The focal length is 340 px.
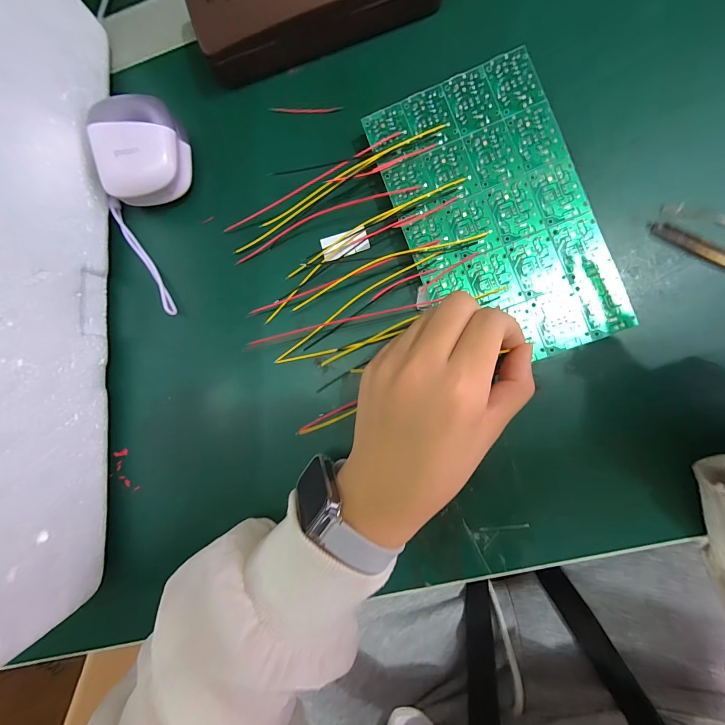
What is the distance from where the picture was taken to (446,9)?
0.215 metres

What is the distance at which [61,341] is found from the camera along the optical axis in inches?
7.91

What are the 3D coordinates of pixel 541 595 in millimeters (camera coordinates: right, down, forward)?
(173, 226, 329)

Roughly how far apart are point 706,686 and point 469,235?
39.4cm

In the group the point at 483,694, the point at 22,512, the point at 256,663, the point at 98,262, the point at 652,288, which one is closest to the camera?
the point at 256,663

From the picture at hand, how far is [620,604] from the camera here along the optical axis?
0.300 metres

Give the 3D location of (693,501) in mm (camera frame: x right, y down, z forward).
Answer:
(191, 81, 197)

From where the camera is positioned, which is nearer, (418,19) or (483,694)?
(418,19)

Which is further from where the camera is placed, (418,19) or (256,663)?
(418,19)

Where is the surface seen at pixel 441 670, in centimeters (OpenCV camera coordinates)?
(7.3, 28.5, 31.4)

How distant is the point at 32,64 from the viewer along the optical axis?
185 mm

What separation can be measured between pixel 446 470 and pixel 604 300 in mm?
137

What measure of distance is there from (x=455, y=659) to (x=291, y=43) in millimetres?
501

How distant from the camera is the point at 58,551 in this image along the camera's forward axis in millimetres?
200

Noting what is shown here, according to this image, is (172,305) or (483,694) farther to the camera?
(483,694)

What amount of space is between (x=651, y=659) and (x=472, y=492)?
9.65 inches

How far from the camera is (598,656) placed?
0.287m

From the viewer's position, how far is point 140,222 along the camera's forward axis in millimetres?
242

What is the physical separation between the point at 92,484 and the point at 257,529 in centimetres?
11.3

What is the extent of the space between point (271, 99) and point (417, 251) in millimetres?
145

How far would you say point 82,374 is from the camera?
214mm

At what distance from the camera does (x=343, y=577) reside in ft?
0.545

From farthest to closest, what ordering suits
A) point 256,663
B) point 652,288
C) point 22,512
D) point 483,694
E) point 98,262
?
1. point 483,694
2. point 98,262
3. point 652,288
4. point 22,512
5. point 256,663
